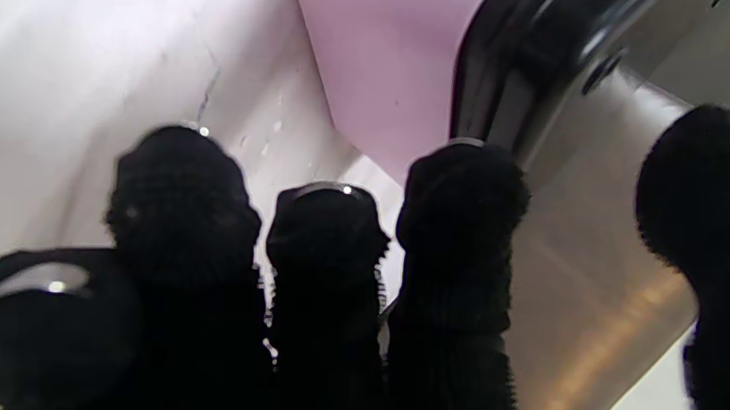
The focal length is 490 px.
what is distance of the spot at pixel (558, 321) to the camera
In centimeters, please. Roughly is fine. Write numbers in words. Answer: Forty-five centimetres
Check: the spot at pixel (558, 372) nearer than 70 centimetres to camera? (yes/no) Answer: Yes
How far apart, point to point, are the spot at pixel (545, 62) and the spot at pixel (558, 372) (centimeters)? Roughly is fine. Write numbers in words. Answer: Thirty-nine centimetres
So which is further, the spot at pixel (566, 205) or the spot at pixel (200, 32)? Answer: The spot at pixel (566, 205)
